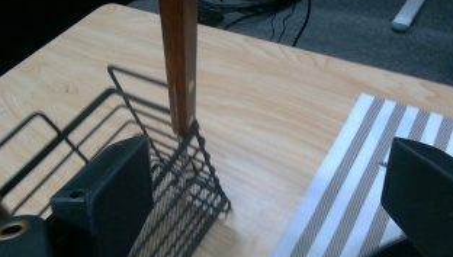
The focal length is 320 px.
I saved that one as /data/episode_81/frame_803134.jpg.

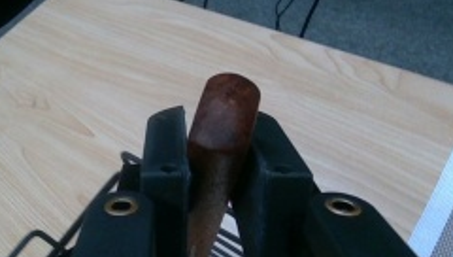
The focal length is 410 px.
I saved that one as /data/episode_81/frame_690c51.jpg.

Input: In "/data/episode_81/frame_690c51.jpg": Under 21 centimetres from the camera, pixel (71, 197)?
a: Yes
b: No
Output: b
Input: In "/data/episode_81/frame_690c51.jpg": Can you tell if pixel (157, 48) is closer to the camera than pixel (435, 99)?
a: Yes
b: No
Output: b
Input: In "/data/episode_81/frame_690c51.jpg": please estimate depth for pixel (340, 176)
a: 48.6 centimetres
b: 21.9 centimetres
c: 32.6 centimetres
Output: c
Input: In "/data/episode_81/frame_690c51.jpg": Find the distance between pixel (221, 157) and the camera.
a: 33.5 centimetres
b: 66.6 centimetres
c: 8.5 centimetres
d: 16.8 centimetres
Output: c
